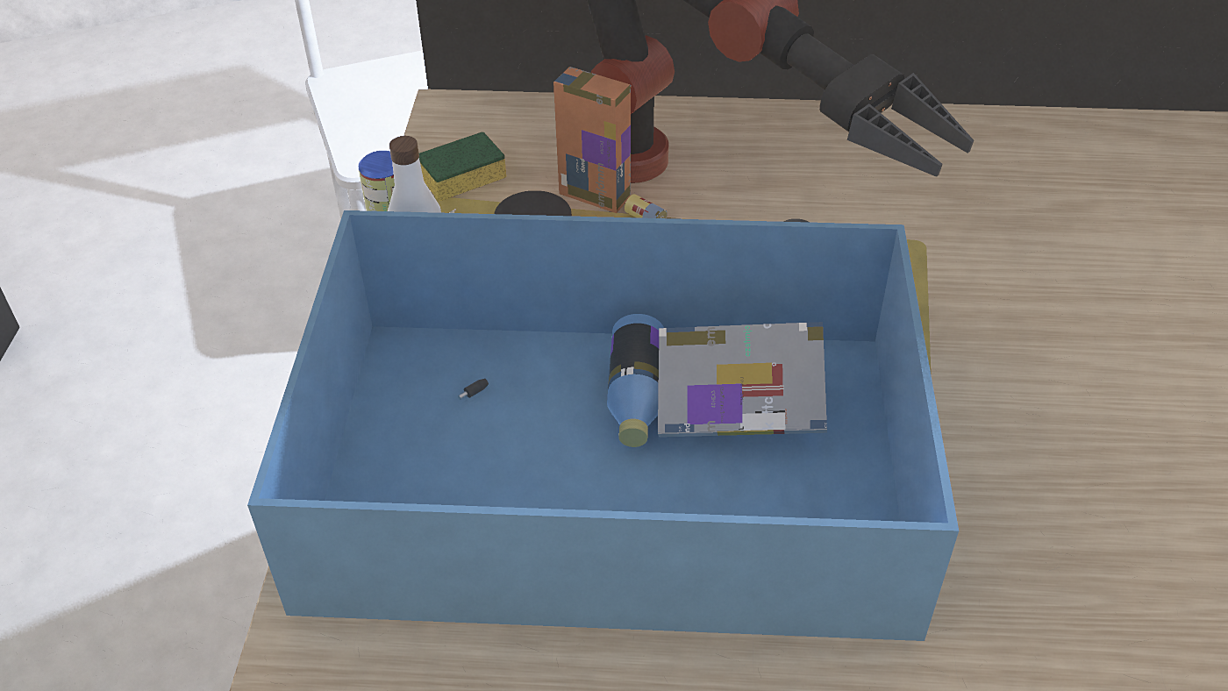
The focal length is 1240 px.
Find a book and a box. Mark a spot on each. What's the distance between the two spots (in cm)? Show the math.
Book: at (741, 380), depth ≈ 128.8 cm
Box: at (593, 138), depth ≈ 153.3 cm
Difference across the image ≈ 33.2 cm
Depth difference = 153.3 − 128.8 = 24.5 cm
Total distance = √(difference across the image² + depth difference²) = √(33.2² + 24.5²) = 41.3 cm
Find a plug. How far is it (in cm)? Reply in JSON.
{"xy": [474, 388], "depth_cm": 136.1}
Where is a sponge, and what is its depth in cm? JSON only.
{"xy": [462, 166], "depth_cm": 161.1}
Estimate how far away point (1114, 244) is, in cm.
154.8
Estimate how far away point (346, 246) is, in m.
1.32
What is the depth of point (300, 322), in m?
2.79
